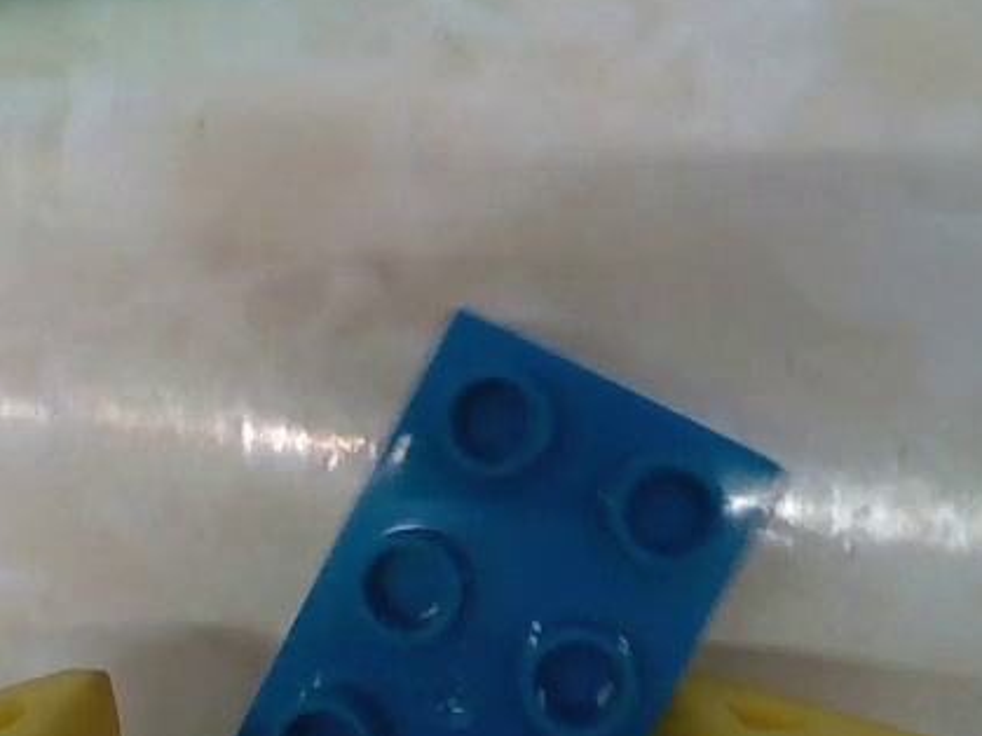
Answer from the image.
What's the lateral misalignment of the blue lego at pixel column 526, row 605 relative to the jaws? Right by 1.3 cm
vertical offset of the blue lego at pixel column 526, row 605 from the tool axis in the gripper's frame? Up by 1.7 cm
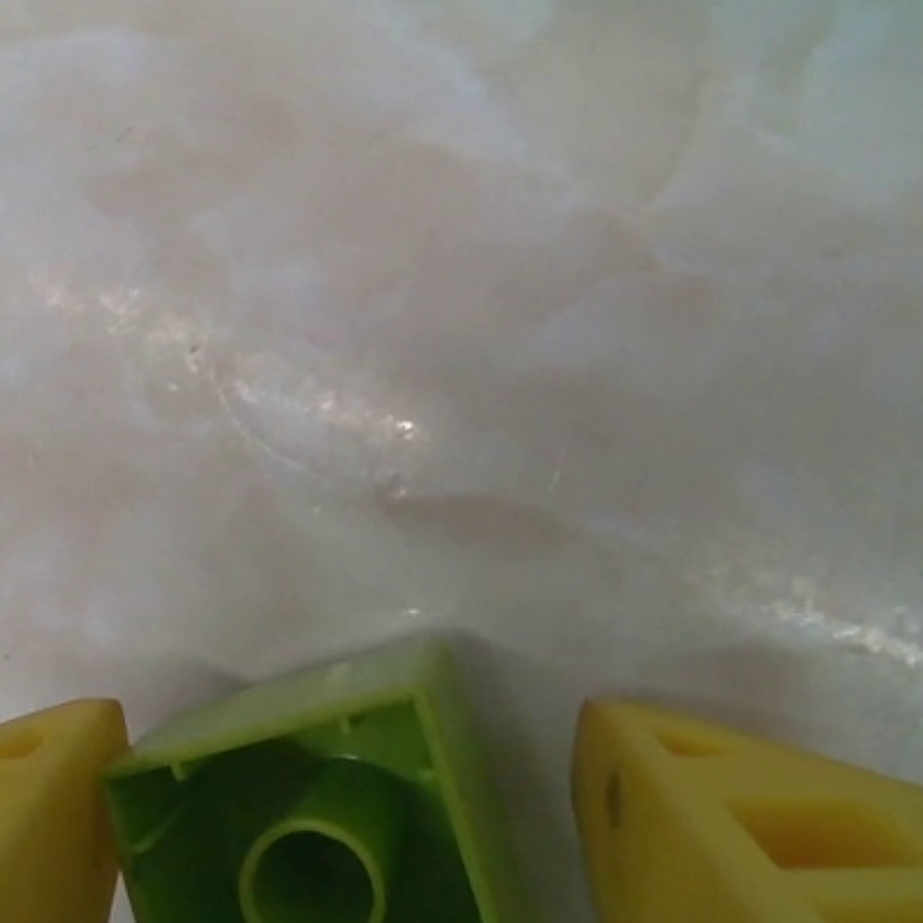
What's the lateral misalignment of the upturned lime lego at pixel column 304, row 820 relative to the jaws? Left by 0.4 cm
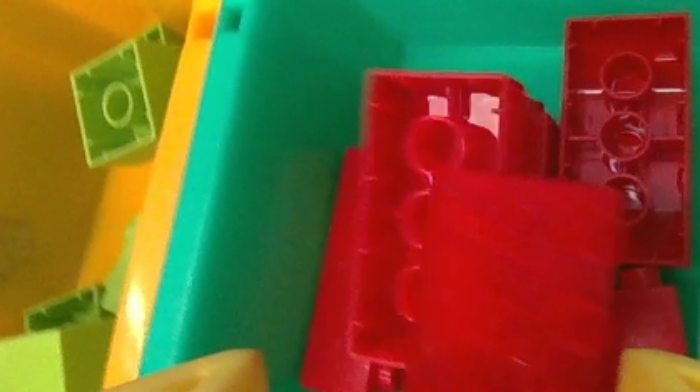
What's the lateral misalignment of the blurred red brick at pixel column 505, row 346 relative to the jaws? Right by 1.1 cm
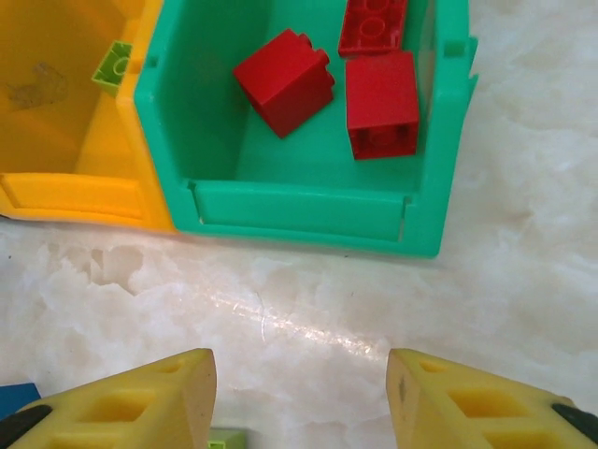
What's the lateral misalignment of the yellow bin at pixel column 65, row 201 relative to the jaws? Left by 12.4 cm
